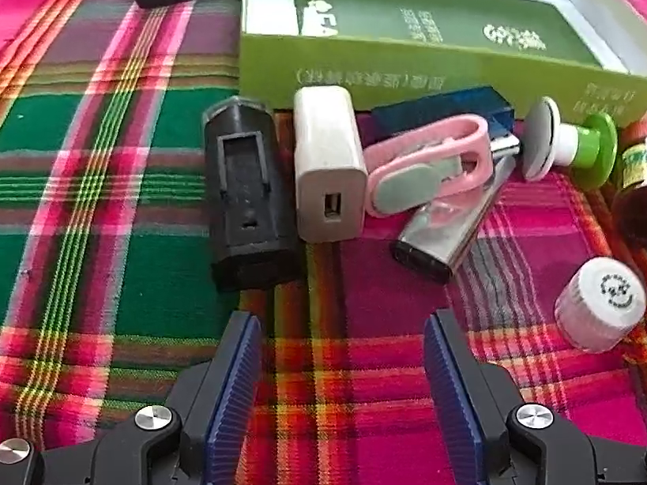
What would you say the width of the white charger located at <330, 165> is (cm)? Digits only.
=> 2.0
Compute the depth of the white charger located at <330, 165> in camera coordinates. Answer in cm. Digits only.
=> 13.5
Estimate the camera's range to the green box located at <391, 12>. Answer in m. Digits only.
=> 0.253
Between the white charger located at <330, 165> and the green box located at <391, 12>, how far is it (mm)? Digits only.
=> 153
